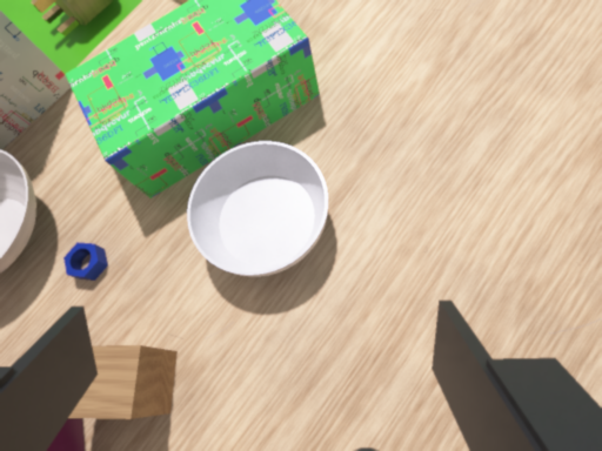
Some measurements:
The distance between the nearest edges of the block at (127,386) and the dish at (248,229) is 47 mm.
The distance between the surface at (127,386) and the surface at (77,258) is 97 mm.
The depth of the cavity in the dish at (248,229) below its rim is 21 mm.
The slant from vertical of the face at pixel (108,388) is 90 deg.
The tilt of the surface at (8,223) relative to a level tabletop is 0 deg.
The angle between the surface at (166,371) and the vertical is 0 deg.
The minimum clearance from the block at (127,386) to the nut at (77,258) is 42 mm.
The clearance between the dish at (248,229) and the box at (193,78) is 19 mm.
